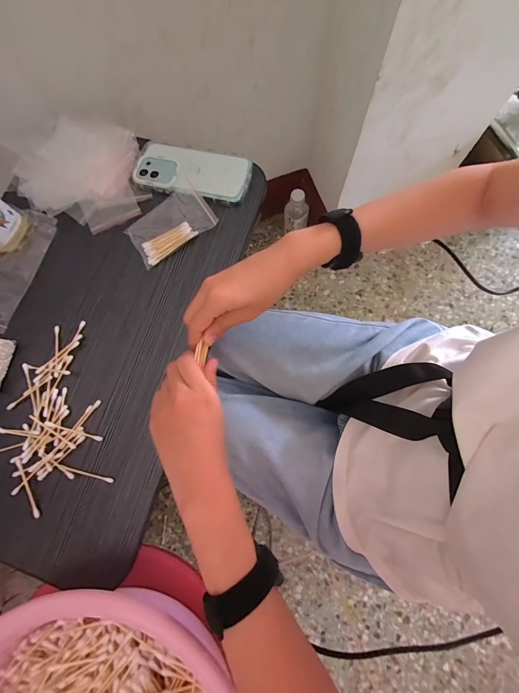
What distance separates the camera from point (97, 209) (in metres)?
0.413

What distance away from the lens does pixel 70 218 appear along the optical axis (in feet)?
1.361

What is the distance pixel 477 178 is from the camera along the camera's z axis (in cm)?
26.7

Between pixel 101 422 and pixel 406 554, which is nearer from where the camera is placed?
pixel 406 554

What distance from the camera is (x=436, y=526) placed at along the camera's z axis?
29.8 cm

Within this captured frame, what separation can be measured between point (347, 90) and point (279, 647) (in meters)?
0.776

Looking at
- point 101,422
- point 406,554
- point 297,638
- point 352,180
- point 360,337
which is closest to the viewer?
point 297,638

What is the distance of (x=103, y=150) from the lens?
0.418m

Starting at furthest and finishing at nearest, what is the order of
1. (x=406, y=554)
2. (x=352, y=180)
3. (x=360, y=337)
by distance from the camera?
(x=352, y=180)
(x=360, y=337)
(x=406, y=554)

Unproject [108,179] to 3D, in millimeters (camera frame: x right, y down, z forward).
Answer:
(-218, -242, 414)

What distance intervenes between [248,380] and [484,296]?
2.746 feet

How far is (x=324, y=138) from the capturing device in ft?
2.100

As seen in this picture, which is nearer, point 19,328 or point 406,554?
point 406,554

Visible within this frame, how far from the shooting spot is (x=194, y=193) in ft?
1.329

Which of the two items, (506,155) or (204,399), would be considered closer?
(204,399)

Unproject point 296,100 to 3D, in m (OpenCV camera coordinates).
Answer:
(0.075, -0.501, 0.578)

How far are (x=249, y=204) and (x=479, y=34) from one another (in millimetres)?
443

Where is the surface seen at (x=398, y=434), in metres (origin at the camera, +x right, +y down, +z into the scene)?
(0.151, 0.094, 0.311)

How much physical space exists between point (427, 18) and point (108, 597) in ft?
2.636

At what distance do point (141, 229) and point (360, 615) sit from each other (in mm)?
974

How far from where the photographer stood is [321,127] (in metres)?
0.617

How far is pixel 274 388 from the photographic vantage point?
0.433 meters

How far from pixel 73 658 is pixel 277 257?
0.445m
